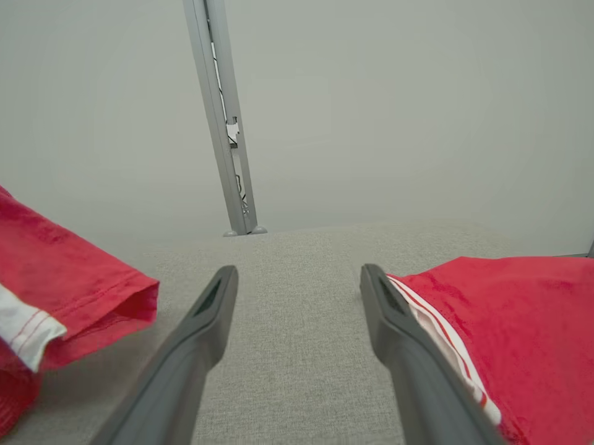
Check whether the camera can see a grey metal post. Yes
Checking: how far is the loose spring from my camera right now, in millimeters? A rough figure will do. Not in the image
